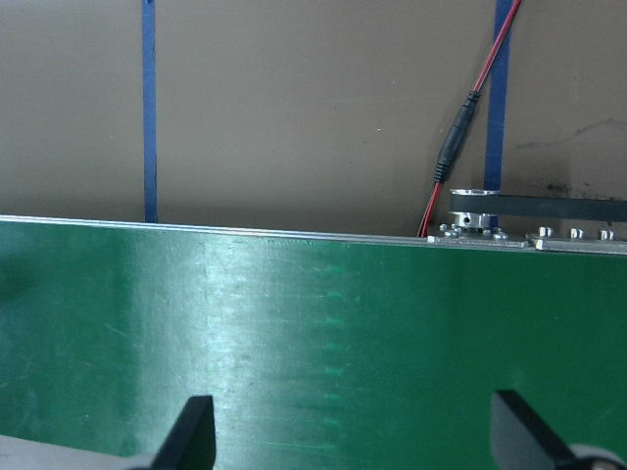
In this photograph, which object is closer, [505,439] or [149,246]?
[505,439]

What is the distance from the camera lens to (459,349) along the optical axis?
0.785ft

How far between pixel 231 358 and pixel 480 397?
0.461 feet

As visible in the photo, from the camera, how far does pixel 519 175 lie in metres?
0.287

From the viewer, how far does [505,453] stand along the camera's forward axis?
0.442ft

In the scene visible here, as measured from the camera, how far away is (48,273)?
0.944 ft

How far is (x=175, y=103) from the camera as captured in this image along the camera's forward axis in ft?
1.082

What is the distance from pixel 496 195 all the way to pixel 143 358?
0.754ft

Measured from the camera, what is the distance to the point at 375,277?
0.244m

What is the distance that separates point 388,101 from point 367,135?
26 millimetres

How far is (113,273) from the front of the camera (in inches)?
10.95

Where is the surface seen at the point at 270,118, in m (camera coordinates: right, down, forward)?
(-0.033, -0.081, 0.316)

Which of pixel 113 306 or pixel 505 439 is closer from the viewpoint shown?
pixel 505 439

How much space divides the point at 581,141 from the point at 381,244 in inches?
5.81

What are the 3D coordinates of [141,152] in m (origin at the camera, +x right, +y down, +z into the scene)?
(-0.132, -0.062, 0.340)

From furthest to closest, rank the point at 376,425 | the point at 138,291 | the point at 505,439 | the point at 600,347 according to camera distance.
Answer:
the point at 138,291 → the point at 376,425 → the point at 600,347 → the point at 505,439

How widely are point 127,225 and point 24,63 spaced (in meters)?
0.190

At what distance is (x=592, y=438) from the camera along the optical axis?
0.230m

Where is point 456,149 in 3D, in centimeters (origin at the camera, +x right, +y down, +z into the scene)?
(8.7, -5.4, 28.6)

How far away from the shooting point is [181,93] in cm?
32.8

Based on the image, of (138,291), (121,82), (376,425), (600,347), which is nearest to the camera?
(600,347)

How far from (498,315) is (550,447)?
5.02 inches

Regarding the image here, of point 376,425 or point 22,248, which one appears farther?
point 22,248
